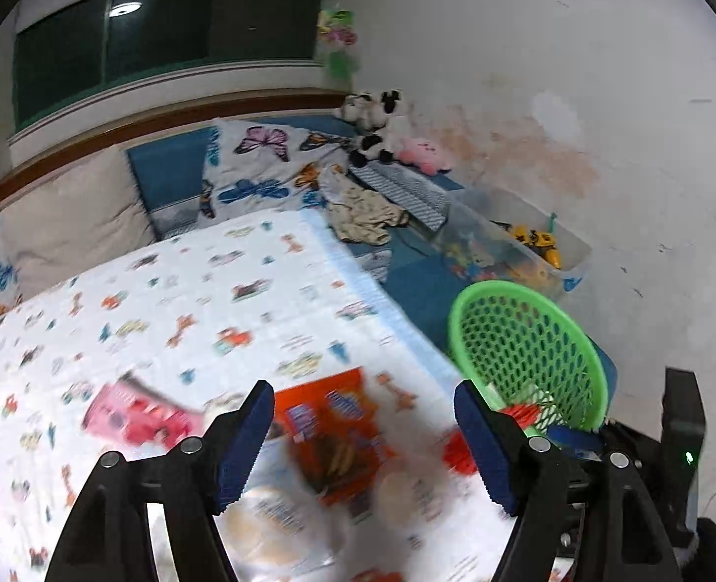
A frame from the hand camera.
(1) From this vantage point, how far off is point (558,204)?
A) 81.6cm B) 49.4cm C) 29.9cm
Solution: A
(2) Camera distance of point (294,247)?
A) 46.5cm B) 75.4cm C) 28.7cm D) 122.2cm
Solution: A
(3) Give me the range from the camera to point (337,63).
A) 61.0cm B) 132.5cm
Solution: B
